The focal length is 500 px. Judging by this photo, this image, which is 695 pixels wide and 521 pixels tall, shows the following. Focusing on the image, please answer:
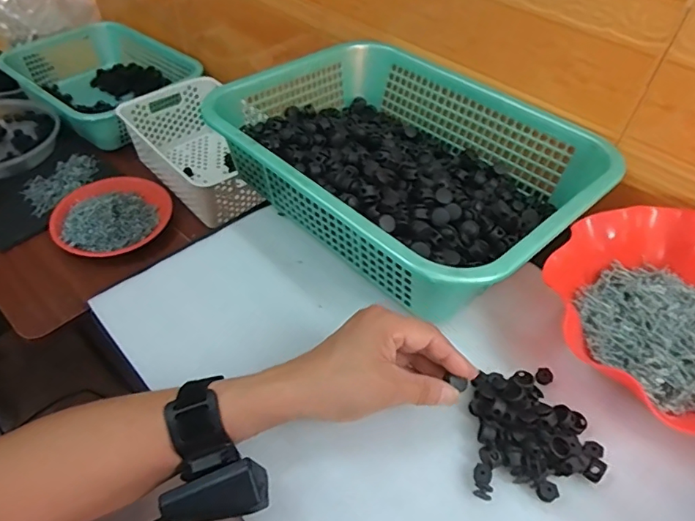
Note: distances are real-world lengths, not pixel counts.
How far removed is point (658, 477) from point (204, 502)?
13.22 inches

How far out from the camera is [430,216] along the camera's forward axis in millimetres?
465

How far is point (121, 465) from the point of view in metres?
0.334

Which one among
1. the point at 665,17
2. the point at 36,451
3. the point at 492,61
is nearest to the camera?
the point at 36,451

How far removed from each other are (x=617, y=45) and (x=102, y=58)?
3.704 ft

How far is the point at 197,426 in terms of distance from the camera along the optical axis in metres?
0.340

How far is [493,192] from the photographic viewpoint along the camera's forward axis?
22.23 inches

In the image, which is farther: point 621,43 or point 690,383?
point 621,43

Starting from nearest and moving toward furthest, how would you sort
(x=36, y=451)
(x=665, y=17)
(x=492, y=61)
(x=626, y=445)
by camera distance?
(x=36, y=451)
(x=626, y=445)
(x=665, y=17)
(x=492, y=61)

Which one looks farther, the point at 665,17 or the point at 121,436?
the point at 665,17

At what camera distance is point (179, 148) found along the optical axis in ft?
3.413

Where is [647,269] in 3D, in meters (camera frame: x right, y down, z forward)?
(0.292, 0.009, 0.512)

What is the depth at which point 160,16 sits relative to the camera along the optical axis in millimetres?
1398

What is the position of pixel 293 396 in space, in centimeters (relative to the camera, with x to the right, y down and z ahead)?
(-3.9, 9.6, 35.4)

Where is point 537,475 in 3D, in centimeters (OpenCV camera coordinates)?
(14.0, 15.9, 38.1)

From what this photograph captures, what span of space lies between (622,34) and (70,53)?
1182 mm

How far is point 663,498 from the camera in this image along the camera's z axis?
0.385 m

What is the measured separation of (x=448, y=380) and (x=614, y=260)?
24.2 centimetres

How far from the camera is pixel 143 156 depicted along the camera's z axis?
38.76 inches

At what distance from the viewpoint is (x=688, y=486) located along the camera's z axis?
15.46 inches

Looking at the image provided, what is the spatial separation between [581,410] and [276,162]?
348mm

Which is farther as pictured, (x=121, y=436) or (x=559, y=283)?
(x=559, y=283)

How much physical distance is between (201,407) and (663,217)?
1.519 ft
